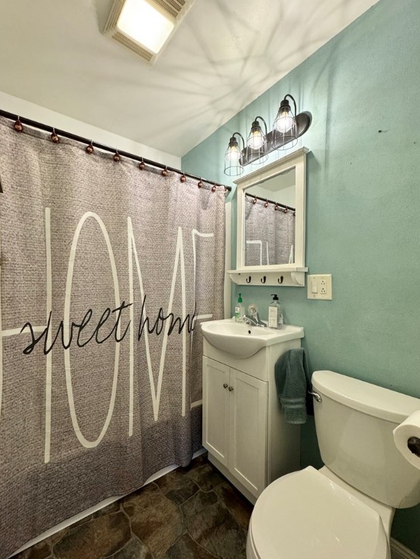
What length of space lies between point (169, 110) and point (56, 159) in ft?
2.99

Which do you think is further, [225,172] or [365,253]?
[225,172]

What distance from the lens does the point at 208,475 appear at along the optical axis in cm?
145

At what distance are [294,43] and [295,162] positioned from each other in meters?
0.57

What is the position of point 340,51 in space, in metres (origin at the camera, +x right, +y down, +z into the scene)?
(0.64, -1.12, 1.13)

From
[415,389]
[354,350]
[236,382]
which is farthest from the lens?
[236,382]

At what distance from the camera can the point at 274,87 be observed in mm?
1429

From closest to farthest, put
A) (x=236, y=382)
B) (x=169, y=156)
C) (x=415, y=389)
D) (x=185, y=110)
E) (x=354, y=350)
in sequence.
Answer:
(x=415, y=389) < (x=354, y=350) < (x=236, y=382) < (x=185, y=110) < (x=169, y=156)

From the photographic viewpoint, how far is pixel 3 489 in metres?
1.00

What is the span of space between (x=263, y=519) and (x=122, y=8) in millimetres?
2060

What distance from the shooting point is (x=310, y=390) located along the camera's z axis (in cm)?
121

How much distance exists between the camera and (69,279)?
3.89 ft

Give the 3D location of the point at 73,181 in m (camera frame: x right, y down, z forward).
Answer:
(-0.70, -0.51, 1.20)

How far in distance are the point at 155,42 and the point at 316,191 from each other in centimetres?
110

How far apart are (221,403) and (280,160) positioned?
1.48 meters

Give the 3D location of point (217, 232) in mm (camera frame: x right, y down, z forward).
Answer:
(56, -351, 1743)

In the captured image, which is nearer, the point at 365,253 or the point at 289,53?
the point at 365,253

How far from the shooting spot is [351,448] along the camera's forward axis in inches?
34.0

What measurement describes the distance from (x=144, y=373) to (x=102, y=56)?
180 cm

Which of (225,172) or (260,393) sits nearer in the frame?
(260,393)

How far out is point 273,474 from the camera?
1142mm

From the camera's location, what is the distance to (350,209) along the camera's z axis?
1.10 m

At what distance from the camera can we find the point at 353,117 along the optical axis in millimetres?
1089
